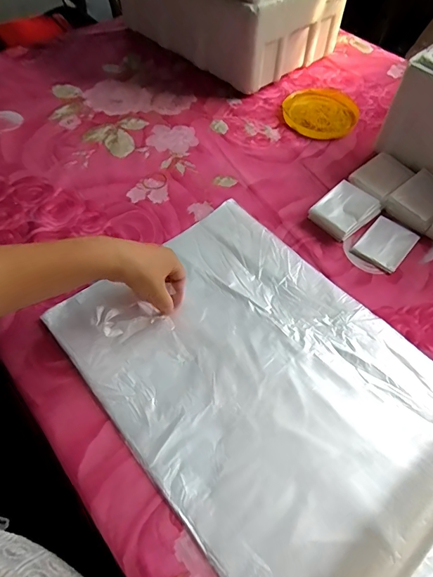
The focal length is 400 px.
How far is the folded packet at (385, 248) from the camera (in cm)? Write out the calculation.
Endpoints: (398, 224), (369, 263)
True size ~ 6.8 cm
Size in pixels = sqrt((398 - 369)**2 + (263 - 224)**2) = 49 px
Depth = focal length * true size / size in pixels = 400 * 6.8 / 49 = 55.5 cm
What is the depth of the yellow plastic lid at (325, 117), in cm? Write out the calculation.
Endpoints: (282, 114), (359, 114)
True size ~ 14.0 cm
Size in pixels = 359 - 282 = 77 px
Depth = focal length * true size / size in pixels = 400 * 14.0 / 77 = 72.7 cm
